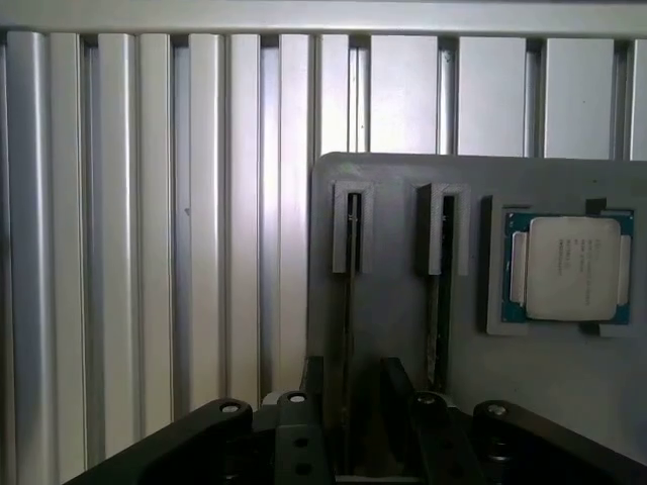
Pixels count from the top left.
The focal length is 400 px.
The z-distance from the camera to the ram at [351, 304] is 16.7 cm.
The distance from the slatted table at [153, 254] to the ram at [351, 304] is 9.3 cm.
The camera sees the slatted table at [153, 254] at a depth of 18.1 cm.
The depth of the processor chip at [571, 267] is 15.9 cm.
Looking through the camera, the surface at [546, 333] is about 17.4 cm away.
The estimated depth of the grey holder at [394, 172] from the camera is 17.2 cm.
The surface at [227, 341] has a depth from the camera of 18.3 cm.
